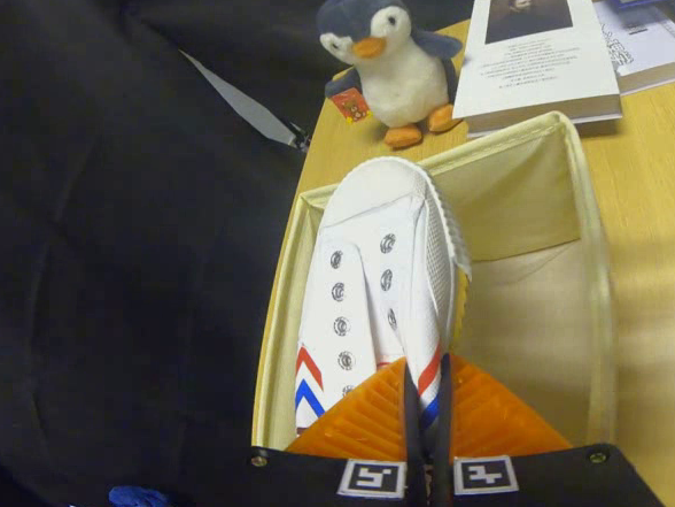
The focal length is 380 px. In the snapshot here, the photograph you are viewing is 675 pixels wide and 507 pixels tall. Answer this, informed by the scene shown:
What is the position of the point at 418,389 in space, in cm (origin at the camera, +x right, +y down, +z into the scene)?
(2.5, 5.4, 12.0)

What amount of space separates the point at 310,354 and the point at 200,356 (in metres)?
0.752

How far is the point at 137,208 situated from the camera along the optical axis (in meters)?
0.729

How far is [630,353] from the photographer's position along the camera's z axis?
22.2cm

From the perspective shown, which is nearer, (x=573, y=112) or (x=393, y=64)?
(x=573, y=112)

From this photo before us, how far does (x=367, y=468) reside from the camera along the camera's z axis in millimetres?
75

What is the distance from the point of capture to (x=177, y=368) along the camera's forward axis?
75.7 cm

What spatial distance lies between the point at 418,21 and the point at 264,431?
2.586ft

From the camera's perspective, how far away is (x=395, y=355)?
0.139 metres

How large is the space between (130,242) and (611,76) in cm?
84.8

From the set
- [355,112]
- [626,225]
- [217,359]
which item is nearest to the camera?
[626,225]

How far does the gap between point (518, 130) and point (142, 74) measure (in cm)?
87.1

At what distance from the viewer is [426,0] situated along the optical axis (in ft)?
1.807

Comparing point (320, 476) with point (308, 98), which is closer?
point (320, 476)

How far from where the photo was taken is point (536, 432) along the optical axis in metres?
0.084

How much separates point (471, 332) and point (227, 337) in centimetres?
69.0

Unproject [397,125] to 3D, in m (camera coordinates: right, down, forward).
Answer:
(0.075, -0.192, 0.465)

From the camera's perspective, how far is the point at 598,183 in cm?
28.0

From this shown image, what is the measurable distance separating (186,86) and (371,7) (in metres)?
0.668

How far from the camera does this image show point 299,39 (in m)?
0.721

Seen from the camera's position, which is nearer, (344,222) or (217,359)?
(344,222)

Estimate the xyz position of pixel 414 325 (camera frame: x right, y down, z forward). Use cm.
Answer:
(2.7, 3.0, 13.1)

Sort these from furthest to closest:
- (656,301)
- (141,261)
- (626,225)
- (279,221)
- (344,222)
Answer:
1. (279,221)
2. (141,261)
3. (626,225)
4. (656,301)
5. (344,222)
